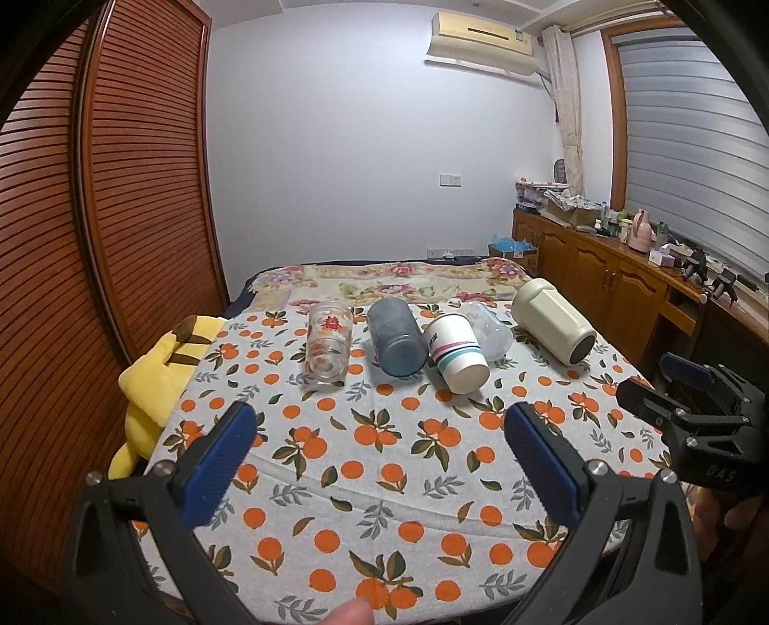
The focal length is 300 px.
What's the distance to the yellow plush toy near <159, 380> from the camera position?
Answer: about 43.6 centimeters
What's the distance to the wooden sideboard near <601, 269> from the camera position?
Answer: about 134.2 centimeters
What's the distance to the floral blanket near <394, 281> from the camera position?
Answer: about 136.7 centimeters
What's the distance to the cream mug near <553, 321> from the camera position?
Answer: about 37.7 centimeters
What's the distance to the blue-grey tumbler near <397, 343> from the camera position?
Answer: about 34.6 centimeters
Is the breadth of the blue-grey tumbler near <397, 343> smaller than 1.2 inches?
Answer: no
